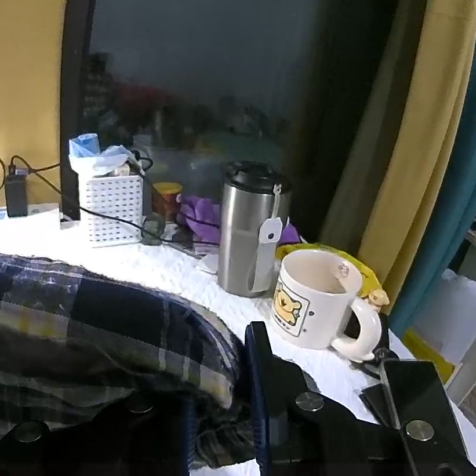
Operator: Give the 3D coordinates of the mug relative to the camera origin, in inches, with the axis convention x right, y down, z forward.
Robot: [3.5, 2.0, 14.8]
